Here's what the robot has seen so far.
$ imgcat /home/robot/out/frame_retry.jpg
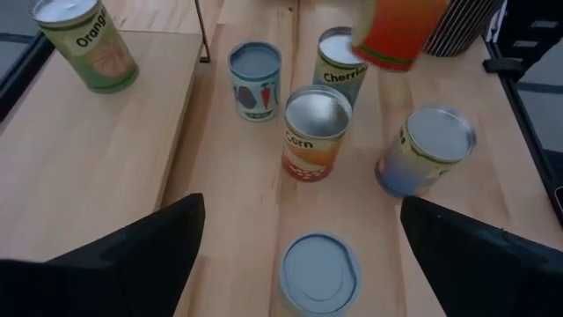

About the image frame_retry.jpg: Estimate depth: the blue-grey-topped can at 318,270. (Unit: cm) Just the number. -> 23.6
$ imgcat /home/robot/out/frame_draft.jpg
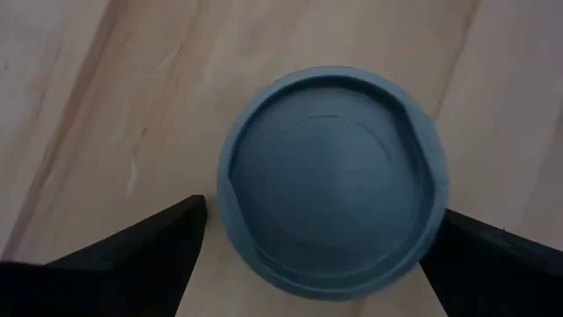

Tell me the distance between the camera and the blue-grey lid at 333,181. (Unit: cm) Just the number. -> 9.1
